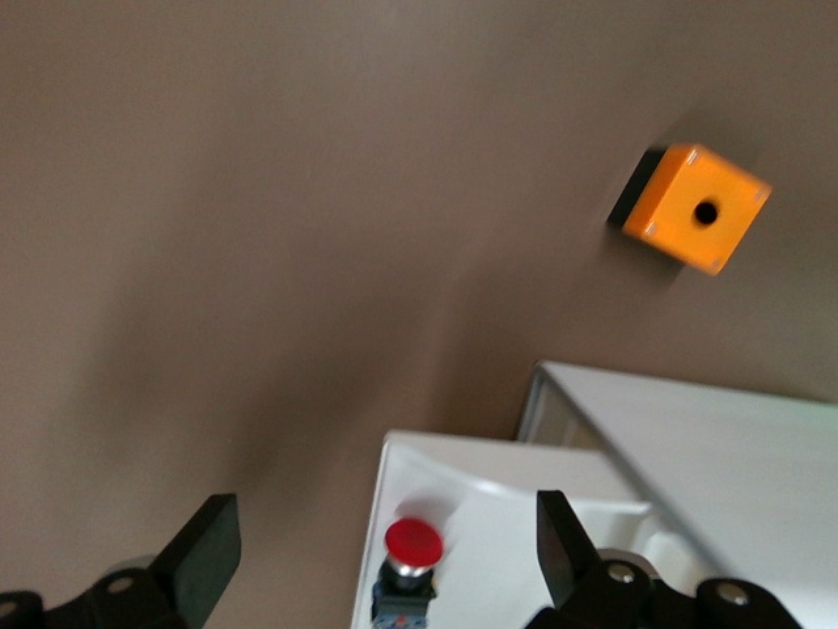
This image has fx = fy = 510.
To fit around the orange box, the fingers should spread 3.8 inches.
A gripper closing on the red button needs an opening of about 1.4 inches.
